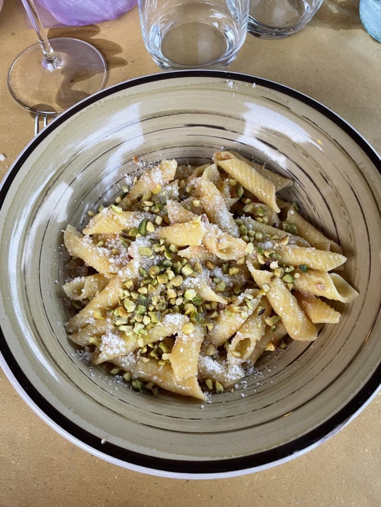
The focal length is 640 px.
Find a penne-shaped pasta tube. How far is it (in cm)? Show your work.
Position in the image: (284, 305)
Endpoints: (249, 259), (312, 340)
Size in pixels = sqrt((312 - 249)^2 + (340 - 259)^2) = 103 px
Real size: about 5.8 cm
Distance = focal length * real size / size in pixels = 640 * 5.8 / 103 = 36.0 cm
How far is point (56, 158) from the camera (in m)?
0.373
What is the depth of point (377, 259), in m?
0.355
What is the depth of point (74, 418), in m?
0.323
